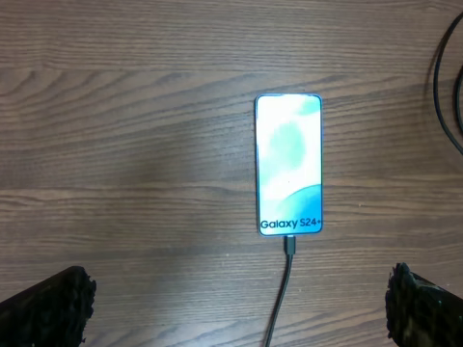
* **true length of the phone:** 15.7 cm.
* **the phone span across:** 7.4 cm.
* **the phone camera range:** 34.6 cm.
